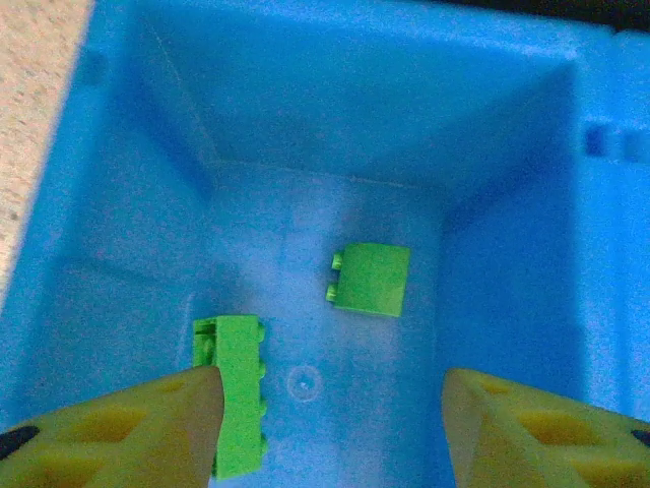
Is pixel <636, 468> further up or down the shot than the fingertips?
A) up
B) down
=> B
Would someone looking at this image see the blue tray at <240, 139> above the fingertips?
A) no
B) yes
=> B
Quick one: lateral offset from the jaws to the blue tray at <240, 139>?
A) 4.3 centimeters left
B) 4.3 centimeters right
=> A
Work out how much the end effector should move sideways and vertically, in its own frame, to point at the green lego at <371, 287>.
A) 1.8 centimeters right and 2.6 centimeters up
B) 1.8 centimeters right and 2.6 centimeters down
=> B
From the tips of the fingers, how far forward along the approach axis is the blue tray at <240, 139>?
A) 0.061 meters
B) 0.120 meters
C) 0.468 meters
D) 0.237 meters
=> B
